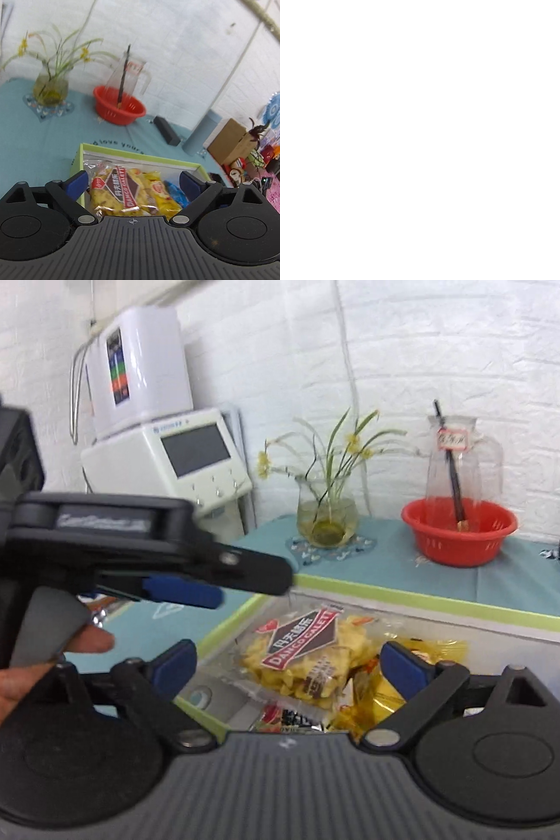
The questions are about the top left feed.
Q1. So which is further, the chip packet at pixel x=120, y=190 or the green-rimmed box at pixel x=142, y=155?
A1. green-rimmed box

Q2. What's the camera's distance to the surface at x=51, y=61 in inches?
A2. 13.9

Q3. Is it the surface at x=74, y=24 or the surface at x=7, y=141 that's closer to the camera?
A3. surface at x=7, y=141

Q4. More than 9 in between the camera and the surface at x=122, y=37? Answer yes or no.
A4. Yes

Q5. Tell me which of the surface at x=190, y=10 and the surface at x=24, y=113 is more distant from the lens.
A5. surface at x=190, y=10

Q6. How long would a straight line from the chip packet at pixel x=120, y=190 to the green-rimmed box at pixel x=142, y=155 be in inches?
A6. 3.7

